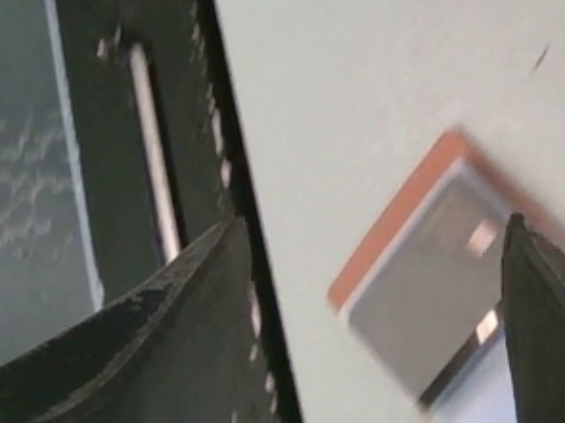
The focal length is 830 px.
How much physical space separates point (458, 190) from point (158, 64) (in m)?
0.217

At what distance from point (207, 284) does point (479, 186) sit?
0.240m

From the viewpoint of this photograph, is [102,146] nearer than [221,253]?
No

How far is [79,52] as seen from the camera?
0.525m

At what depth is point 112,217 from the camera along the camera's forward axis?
0.504 meters

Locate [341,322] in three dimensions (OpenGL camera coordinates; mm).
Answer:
(29, -52, -397)

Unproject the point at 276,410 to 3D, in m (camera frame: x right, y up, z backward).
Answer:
(-0.001, -0.099, -0.424)

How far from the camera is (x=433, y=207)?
350mm

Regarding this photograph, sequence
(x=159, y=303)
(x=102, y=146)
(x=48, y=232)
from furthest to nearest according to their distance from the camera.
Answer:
1. (x=48, y=232)
2. (x=102, y=146)
3. (x=159, y=303)

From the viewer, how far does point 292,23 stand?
0.417 metres

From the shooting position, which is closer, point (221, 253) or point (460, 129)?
point (221, 253)

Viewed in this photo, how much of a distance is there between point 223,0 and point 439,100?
0.152 m

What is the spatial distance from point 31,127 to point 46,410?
0.514m

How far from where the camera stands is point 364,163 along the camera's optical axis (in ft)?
1.272

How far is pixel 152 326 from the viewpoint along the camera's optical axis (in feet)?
0.321

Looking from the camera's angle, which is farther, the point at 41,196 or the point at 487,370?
the point at 41,196

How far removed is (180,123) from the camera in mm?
470

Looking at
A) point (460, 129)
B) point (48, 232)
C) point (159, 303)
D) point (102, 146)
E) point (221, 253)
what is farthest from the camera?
point (48, 232)

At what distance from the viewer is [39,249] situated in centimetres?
55.4

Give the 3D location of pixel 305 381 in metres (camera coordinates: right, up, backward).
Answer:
(0.013, -0.083, -0.413)

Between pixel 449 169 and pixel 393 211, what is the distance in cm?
3.7

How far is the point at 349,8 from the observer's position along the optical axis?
393mm

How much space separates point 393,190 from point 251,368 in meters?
0.125
